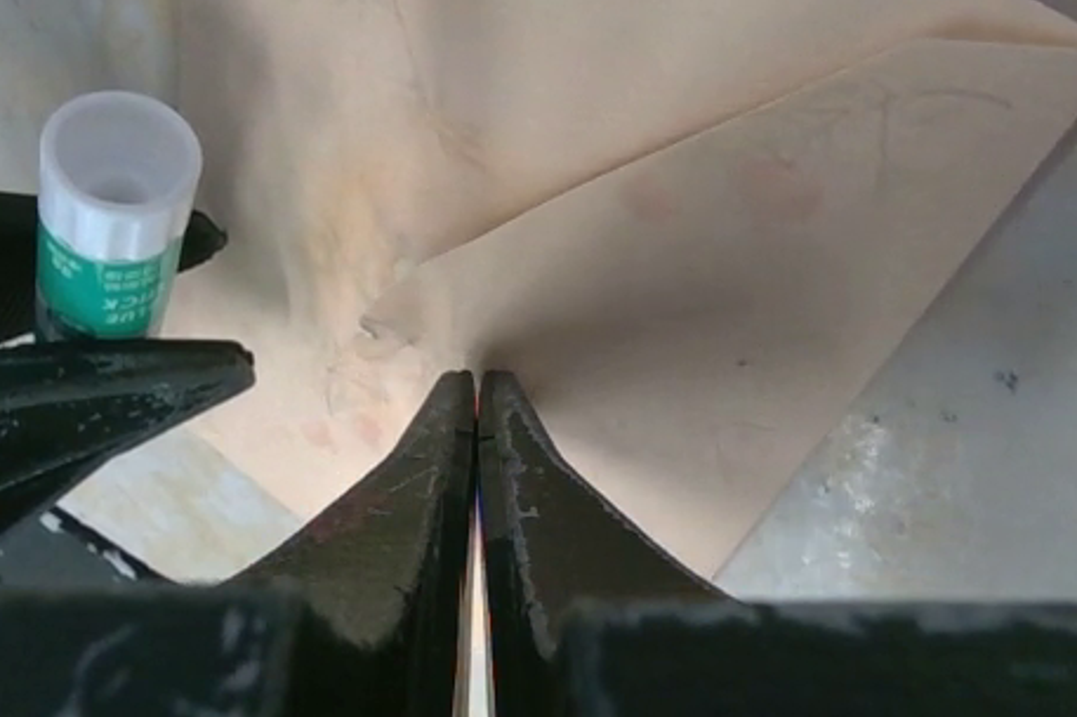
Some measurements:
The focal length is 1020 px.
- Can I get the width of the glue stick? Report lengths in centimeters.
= 1.8
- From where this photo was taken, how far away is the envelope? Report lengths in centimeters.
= 12.0
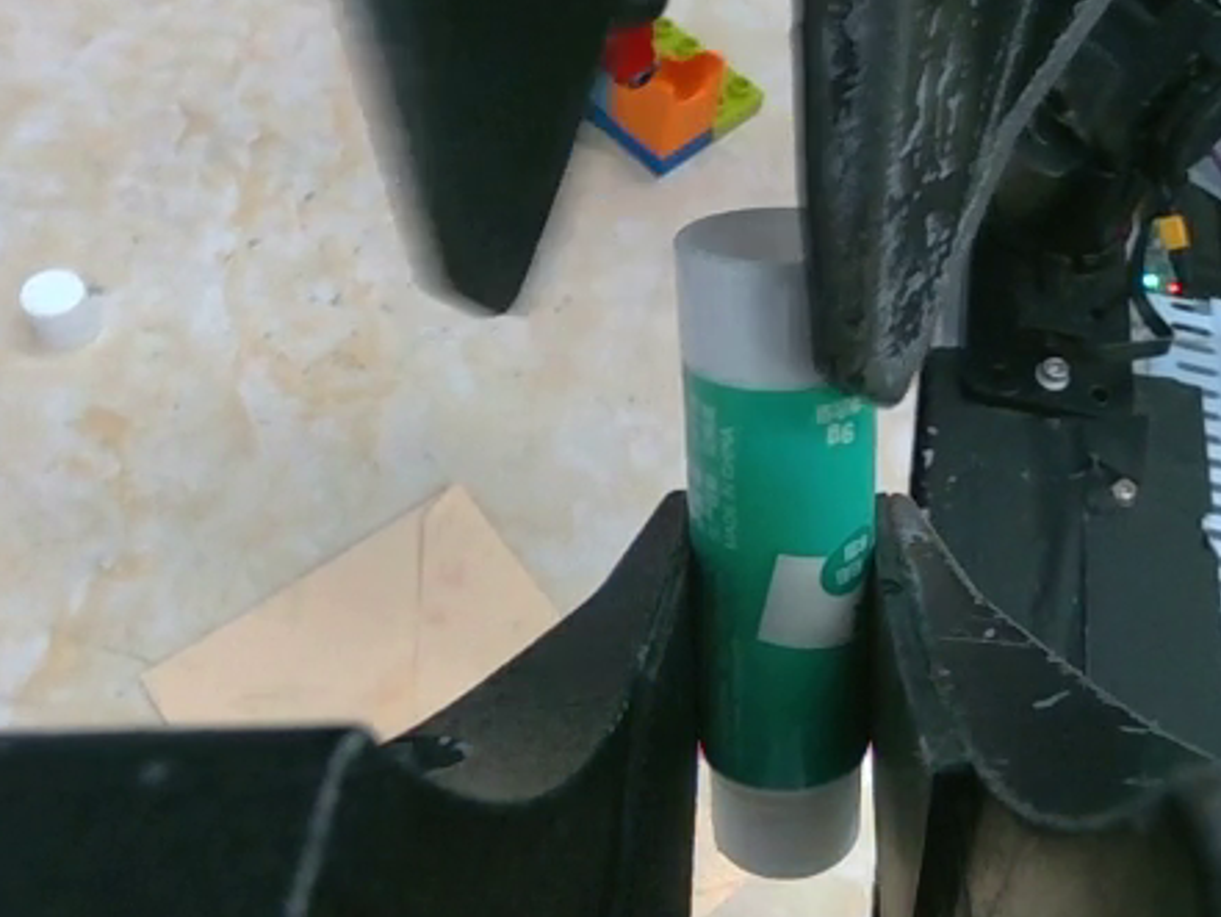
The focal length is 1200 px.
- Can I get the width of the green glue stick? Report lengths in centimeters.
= 1.8
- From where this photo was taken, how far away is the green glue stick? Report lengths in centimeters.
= 11.3
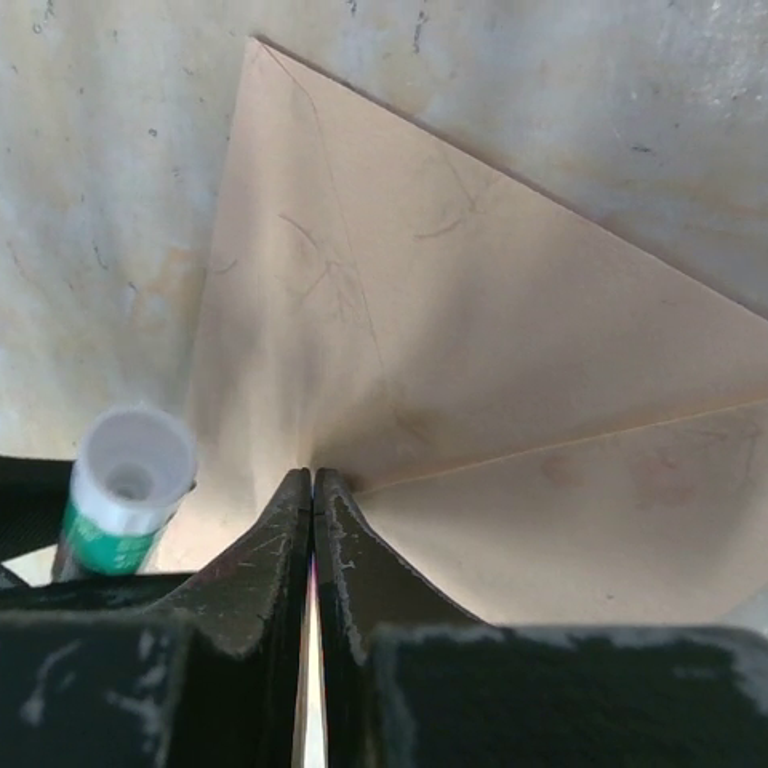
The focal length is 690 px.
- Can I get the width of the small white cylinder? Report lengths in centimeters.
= 1.8
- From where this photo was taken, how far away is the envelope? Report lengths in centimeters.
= 10.7
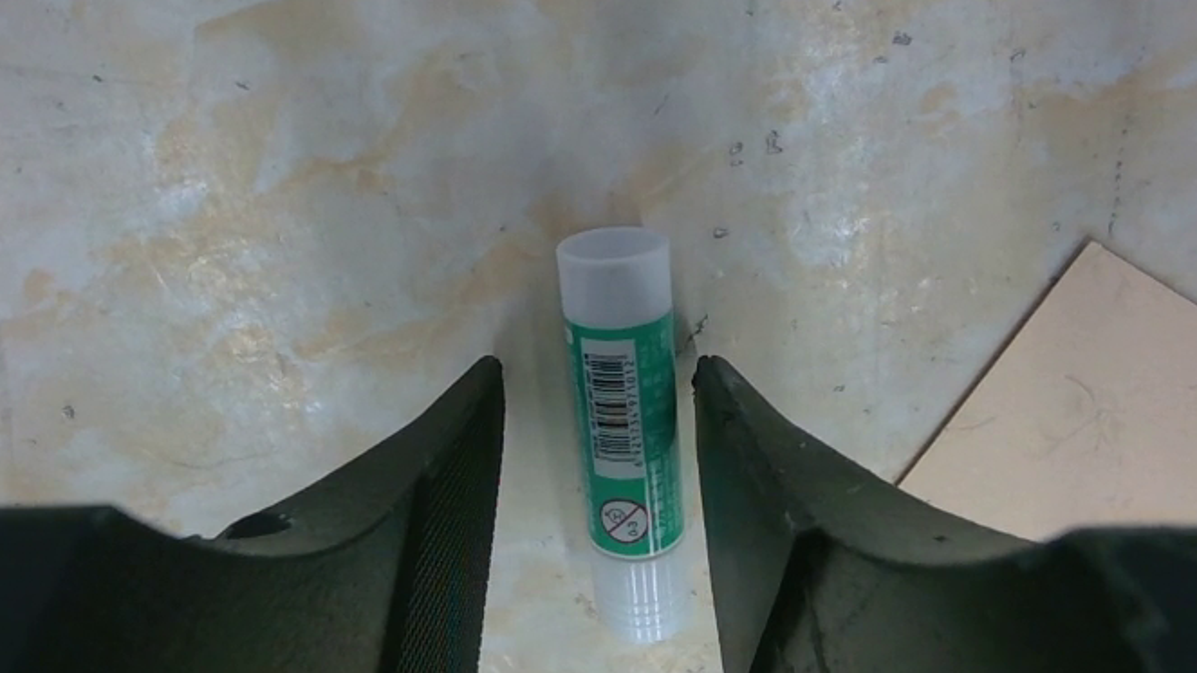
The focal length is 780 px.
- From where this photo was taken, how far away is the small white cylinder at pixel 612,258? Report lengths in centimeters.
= 13.2
